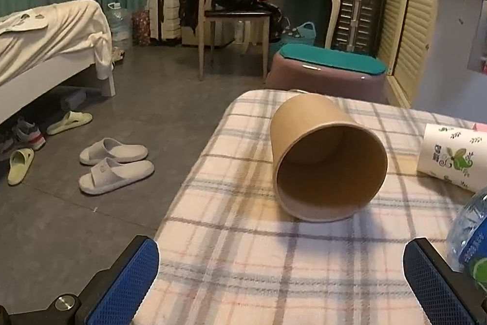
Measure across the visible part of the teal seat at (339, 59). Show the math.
Physical size: about 31.1 cm
Edge pixels: (280, 48), (386, 68)
Size in pixels = sqrt((386 - 280)^2 + (68 - 48)^2) = 108 px
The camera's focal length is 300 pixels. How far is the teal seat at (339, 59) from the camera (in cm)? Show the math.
Distance from the camera = focal length * physical size / size in pixels = 300 * 31.1 / 108 = 86.4 cm
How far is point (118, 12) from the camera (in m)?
2.207
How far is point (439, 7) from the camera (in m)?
0.991
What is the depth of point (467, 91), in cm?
115.8
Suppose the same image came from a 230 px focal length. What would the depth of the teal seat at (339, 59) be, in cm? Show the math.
Distance from the camera = focal length * physical size / size in pixels = 230 * 31.1 / 108 = 66.2 cm
